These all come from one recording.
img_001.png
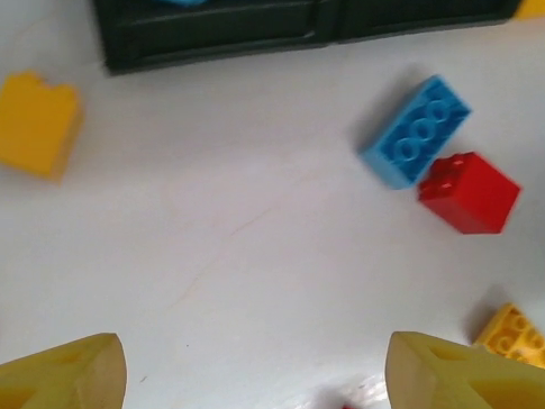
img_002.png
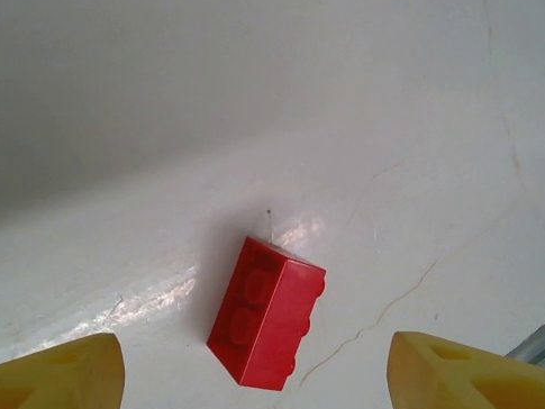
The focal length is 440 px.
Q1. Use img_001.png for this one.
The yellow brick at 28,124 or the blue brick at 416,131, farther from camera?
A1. The blue brick

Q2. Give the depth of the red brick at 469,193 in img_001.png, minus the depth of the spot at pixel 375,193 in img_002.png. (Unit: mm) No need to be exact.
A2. 39 millimetres

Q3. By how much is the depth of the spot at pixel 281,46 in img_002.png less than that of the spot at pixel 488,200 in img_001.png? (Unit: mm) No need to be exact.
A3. 79 millimetres

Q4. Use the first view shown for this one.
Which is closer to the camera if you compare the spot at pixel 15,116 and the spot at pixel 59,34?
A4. The spot at pixel 15,116

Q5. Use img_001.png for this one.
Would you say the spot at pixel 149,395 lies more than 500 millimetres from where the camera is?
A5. No

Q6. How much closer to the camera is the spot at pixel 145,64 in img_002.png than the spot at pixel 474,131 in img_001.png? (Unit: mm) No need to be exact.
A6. 142 millimetres

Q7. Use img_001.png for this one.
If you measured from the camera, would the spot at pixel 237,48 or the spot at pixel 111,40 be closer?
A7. The spot at pixel 111,40

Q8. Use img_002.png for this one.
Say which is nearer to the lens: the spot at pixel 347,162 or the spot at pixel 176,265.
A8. The spot at pixel 176,265

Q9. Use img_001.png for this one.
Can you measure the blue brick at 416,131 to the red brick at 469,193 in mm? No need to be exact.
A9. 45 millimetres

